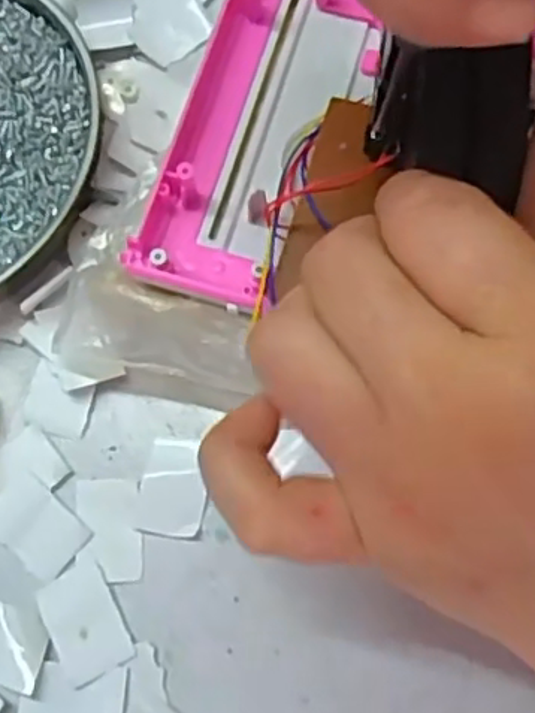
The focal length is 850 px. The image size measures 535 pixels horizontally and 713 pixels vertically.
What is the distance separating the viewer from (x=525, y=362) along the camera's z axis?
0.16 m

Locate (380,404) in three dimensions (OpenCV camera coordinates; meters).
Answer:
(0.022, 0.009, 0.172)

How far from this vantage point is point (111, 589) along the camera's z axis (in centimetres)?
25.3

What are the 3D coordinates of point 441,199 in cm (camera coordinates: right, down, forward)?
(3.4, -3.1, 16.7)

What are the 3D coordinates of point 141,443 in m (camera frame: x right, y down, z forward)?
(-0.039, 0.026, 0.264)

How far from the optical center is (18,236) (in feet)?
0.89

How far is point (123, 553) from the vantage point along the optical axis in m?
0.26

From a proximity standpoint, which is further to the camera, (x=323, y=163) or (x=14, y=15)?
(x=14, y=15)

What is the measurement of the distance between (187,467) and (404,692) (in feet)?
0.28

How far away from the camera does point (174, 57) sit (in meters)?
0.30

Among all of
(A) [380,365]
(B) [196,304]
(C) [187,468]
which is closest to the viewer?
(A) [380,365]

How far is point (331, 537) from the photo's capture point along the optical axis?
18.5cm

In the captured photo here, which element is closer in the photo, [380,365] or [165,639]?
[380,365]

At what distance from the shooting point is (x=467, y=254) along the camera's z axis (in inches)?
6.45

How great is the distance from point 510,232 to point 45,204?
0.538 feet

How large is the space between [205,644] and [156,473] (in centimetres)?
5.0

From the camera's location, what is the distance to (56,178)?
273 millimetres

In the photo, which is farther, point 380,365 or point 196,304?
point 196,304

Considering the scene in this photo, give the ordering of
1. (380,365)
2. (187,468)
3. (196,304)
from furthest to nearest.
1. (187,468)
2. (196,304)
3. (380,365)

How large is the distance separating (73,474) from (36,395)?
28mm

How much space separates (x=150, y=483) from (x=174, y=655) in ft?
0.16

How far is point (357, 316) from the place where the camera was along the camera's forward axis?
0.17m

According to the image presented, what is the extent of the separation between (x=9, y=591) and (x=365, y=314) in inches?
5.76
